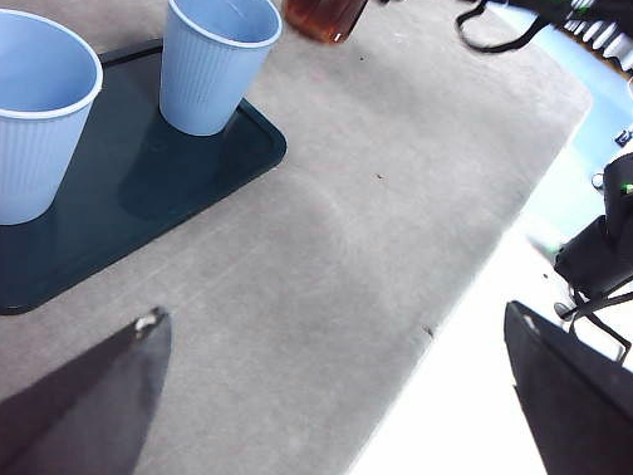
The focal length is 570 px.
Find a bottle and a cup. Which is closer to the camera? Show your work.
Bottle: at (324, 1), depth: about 56.3 cm
Cup: at (224, 25), depth: about 45.9 cm
Comparison: 45.9 < 56.3
Closer to the camera: cup
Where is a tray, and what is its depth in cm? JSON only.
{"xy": [141, 176], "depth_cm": 42.0}
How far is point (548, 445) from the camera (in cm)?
10.2
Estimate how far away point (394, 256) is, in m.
0.488
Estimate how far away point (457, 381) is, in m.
0.430
